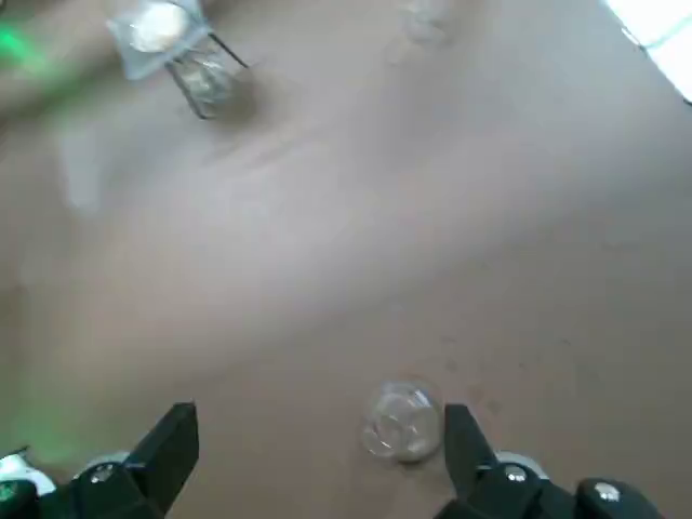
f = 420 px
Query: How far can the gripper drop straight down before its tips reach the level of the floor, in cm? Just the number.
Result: 36.1
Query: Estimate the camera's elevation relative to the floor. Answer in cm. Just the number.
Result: 51.9
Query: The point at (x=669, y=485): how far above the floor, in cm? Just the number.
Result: 0.0
